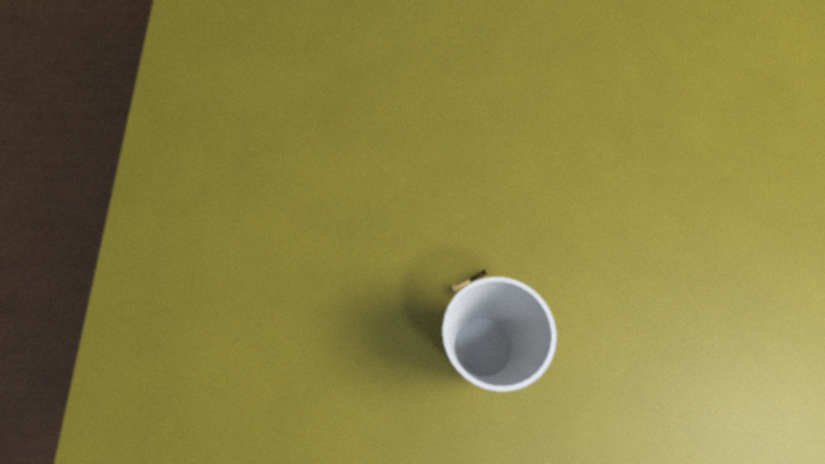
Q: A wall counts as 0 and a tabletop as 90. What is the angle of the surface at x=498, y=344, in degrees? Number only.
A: 90
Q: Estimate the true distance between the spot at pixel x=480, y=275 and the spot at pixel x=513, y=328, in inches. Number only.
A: 2
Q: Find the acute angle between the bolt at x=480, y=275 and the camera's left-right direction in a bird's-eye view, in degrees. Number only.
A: 29
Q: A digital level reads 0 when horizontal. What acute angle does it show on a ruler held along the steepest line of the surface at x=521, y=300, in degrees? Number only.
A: 82
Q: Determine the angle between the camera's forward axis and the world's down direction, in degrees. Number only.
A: 19
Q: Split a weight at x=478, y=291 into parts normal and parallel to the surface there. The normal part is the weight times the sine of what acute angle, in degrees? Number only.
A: 8
